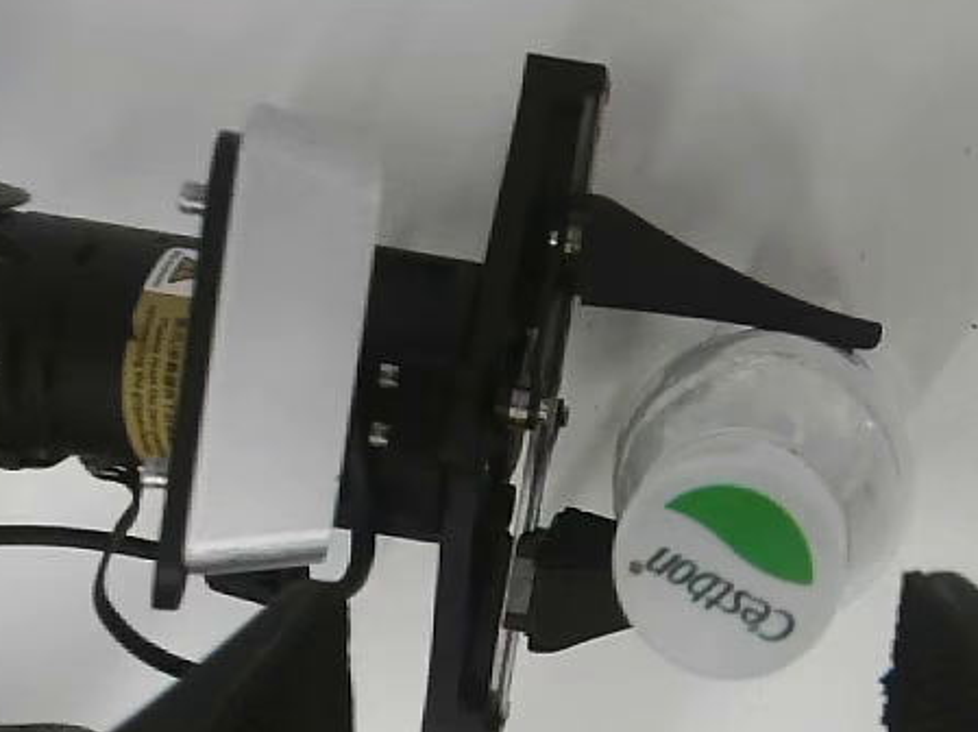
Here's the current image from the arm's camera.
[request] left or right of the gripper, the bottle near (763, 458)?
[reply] Right
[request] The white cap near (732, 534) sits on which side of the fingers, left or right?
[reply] Right
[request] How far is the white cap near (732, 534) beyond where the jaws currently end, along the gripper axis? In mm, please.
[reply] About 24 mm
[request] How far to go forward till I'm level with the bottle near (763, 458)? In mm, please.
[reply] About 31 mm
